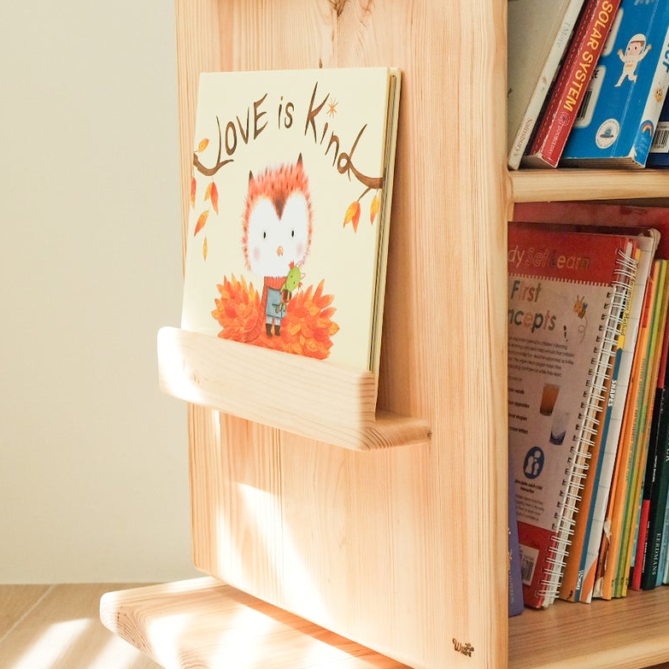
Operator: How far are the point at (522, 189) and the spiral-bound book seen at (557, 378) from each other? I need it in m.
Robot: 0.23 m
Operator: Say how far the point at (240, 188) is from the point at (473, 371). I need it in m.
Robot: 0.28 m
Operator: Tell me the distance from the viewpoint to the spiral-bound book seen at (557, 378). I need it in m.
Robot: 1.55 m
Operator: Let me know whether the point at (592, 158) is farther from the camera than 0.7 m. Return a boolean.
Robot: true
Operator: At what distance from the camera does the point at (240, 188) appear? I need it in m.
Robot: 1.52 m
